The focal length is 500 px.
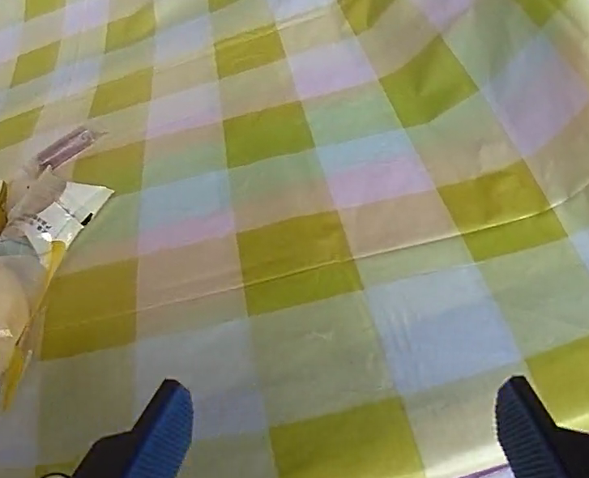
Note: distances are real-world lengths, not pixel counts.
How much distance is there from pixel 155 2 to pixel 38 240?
31.8cm

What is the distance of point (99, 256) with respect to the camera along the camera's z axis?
0.888 feet

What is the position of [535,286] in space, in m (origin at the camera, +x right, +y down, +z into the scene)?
(0.115, 0.022, 0.218)

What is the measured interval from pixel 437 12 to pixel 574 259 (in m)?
0.195

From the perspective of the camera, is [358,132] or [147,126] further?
[147,126]

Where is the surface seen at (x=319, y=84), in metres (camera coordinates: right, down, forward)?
(0.017, -0.111, 0.348)

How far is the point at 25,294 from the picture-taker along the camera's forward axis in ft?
0.728

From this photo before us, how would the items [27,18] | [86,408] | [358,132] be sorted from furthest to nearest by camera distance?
[27,18]
[358,132]
[86,408]

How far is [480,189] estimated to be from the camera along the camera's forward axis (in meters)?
0.262

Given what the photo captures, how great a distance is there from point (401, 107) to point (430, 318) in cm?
15.9

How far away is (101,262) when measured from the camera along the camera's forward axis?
0.878 feet

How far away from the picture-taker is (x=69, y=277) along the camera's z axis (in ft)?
0.864

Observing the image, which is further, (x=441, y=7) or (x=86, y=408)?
(x=441, y=7)

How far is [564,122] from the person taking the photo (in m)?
0.241

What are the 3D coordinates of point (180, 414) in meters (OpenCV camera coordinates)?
(-0.027, 0.040, 0.108)

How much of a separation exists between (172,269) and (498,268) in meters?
0.166

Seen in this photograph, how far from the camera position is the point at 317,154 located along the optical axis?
30.2 cm

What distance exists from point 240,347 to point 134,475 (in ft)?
0.455

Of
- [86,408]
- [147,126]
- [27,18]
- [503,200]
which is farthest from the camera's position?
[27,18]

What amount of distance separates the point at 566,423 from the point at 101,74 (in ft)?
1.468

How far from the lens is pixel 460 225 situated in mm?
250

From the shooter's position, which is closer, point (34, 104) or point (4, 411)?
point (4, 411)

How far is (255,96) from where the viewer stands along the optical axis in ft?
1.158
